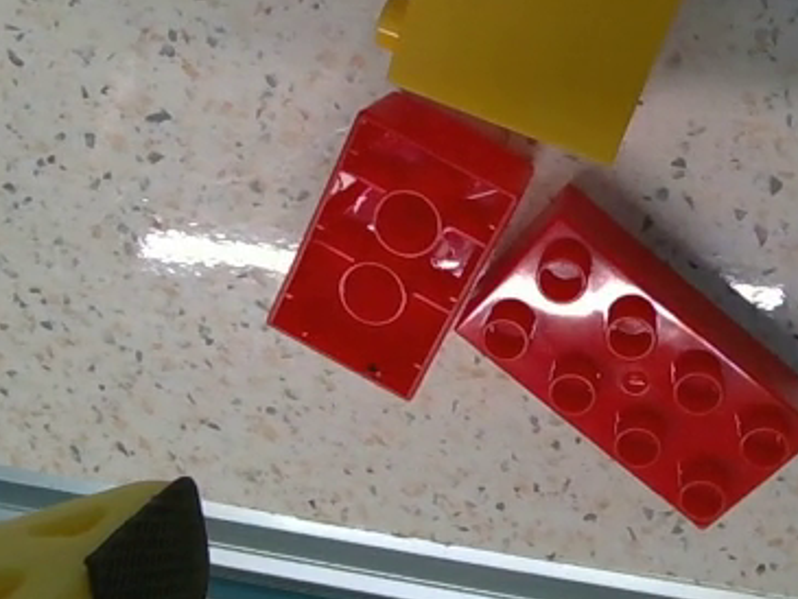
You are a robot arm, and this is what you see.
**Which of the long red brick at (637, 383) or the tipped yellow brick at (538, 18) has the larger y coordinate if y increases downward in the image?
A. the long red brick
B. the tipped yellow brick**
A.

**If this photo were printed across a two-page spread, which page would the long red brick at (637, 383) be on, left or right?
A. left
B. right**
B.

**In the image, which direction should the short red brick at (396, 245) be nudged to increase its distance from the long red brick at (637, 383), left or right?
A. left
B. right**
A.

**Approaching the short red brick at (396, 245) to sweep it over to the tipped yellow brick at (538, 18): come at it from the right or left, in camera terms?
A. left
B. right**
A.

